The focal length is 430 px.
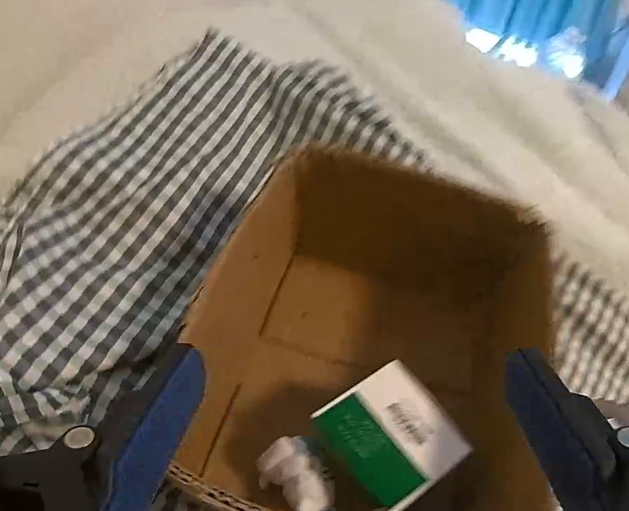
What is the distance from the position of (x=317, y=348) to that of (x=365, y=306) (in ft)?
0.185

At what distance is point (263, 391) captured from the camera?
0.313 meters

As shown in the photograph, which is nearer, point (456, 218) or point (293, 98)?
point (456, 218)

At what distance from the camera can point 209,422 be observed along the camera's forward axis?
0.278 m

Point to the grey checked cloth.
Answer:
(91, 244)

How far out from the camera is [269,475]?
0.268 meters

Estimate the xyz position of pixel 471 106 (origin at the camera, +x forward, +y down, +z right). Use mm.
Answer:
(556, -212, 221)

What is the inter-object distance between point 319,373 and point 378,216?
0.130 m

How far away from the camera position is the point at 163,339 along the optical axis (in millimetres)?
297

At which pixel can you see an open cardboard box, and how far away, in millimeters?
(363, 238), 349 millimeters

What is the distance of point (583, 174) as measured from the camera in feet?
1.725

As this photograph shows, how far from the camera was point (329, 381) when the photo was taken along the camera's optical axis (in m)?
0.322

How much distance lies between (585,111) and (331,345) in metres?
0.652

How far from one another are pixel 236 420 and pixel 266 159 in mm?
247

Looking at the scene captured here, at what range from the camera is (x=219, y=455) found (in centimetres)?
28.4

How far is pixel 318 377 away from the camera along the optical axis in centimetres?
32.4

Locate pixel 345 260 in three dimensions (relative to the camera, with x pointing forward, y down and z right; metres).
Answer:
(0.370, 0.004, 0.027)

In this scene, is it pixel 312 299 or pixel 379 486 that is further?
pixel 312 299

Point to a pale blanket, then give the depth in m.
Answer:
(614,188), 0.525 m
